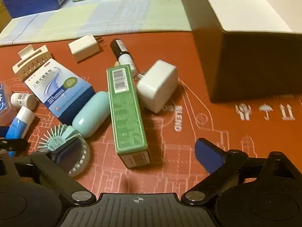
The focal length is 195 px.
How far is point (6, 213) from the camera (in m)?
0.04
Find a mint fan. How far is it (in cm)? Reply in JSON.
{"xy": [55, 138], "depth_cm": 21.6}
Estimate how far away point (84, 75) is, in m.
0.33
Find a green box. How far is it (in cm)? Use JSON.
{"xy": [127, 112], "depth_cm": 19.8}
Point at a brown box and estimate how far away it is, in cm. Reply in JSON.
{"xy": [268, 65], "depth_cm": 18.4}
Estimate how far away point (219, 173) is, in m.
0.07
